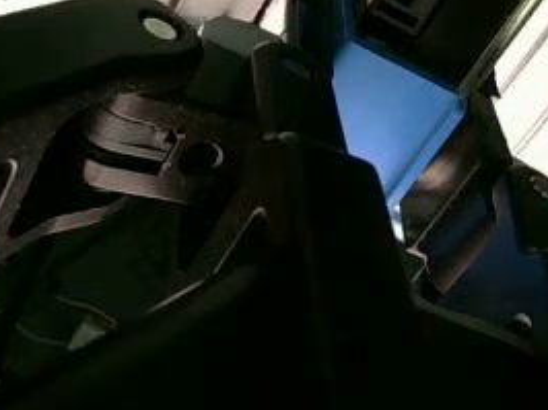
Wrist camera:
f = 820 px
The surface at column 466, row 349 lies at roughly 8.5 cm from the camera.
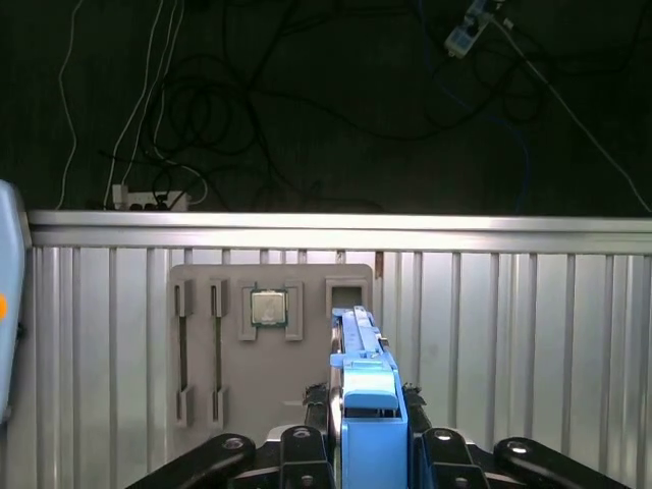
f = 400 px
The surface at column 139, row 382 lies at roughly 42.4 cm from the camera.
